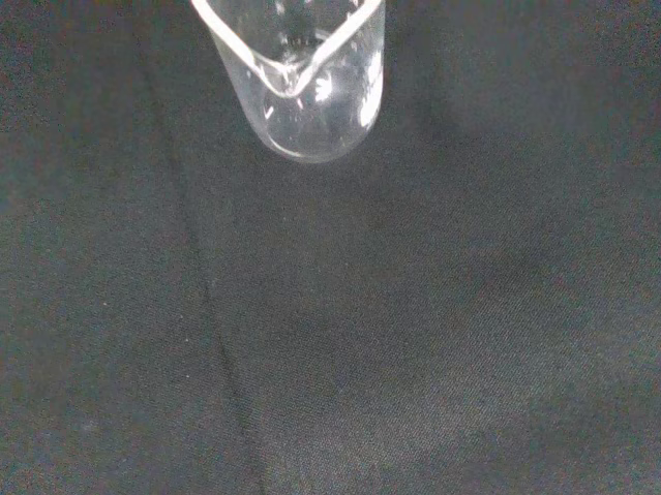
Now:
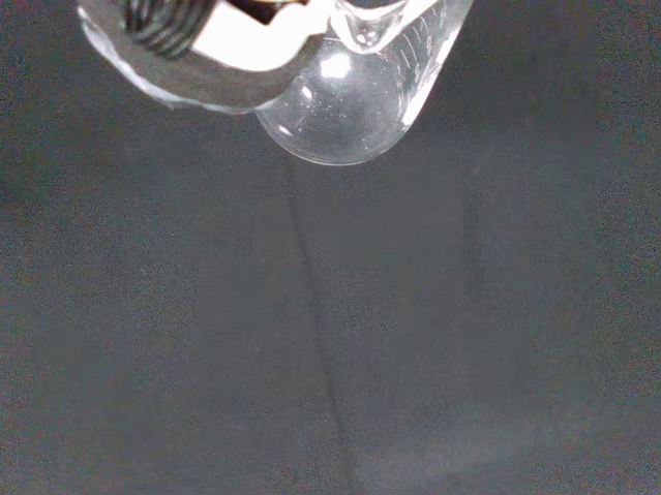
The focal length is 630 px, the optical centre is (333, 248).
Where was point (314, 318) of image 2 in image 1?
[195, 253]
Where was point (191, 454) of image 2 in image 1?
[30, 478]
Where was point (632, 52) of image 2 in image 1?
out of view
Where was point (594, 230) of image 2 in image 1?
[631, 41]
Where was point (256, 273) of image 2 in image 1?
[101, 198]
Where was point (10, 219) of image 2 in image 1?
out of view
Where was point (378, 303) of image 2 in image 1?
[290, 214]
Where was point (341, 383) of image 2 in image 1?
[243, 345]
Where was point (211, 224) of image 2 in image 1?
[30, 136]
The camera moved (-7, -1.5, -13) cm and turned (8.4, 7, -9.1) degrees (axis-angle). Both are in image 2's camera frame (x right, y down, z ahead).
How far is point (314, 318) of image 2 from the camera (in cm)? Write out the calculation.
In image 1: (195, 253)
Lens distortion: small
Without the rotation = (195, 253) rotated by (-8.4, -7, 9.1) degrees = (104, 318)
Shift in x = 104 − 314 = -210 px
Pixels from centre = 104 − 333 = -229 px
Depth = (focal length × move right − pixels from centre × move ahead) ÷ shift = (630 × (-7) − (-229) × (-13)) ÷ (-210) = (-4410 − 2977) ÷ (-210) = -7387 ÷ (-210) = 35.2 cm
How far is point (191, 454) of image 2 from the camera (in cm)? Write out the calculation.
In image 1: (30, 478)
Lens distortion: small
Without the rotation = (30, 478) rotated by (-8.4, -7, 9.1) degrees = (-142, 546)
Shift in x = -142 − 191 = -333 px
Pixels from centre = -142 − 333 = -475 px
Depth = (focal length × move right − pixels from centre × move ahead) ÷ shift = (630 × (-7) − (-475) × (-13)) ÷ (-333) = (-4410 − 6175) ÷ (-333) = -10585 ÷ (-333) = 31.8 cm
